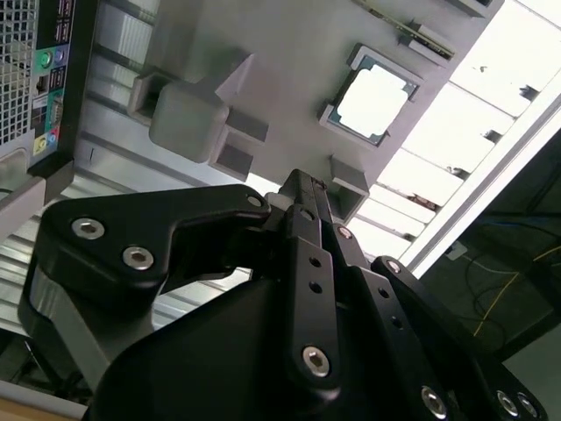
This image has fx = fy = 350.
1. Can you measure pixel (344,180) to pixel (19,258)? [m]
Around 0.379 m.
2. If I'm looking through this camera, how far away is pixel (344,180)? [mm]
About 277 mm from the camera.
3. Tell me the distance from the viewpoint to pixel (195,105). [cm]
Looks like 14.8 cm.
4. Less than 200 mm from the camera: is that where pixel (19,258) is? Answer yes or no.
No.
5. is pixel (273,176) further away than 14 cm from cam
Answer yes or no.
Yes.
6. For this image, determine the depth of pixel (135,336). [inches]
2.7 in or so.
